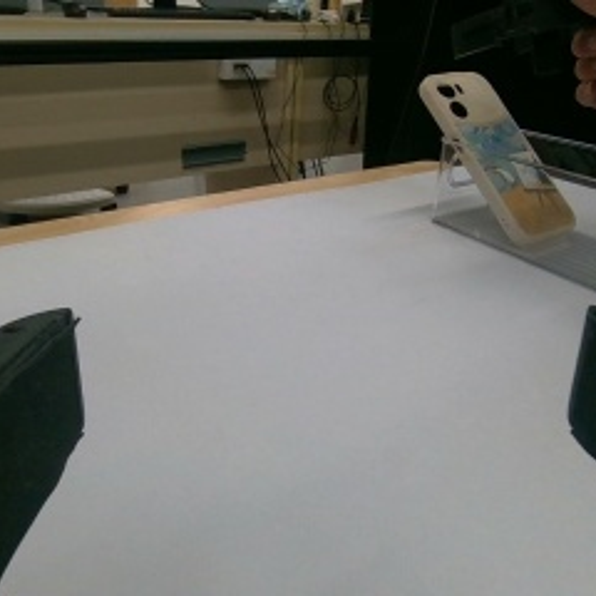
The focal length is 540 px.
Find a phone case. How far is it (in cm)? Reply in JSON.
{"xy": [468, 110], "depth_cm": 45.8}
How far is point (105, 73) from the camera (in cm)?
136.6
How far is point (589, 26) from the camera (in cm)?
34.9
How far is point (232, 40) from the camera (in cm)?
117.4
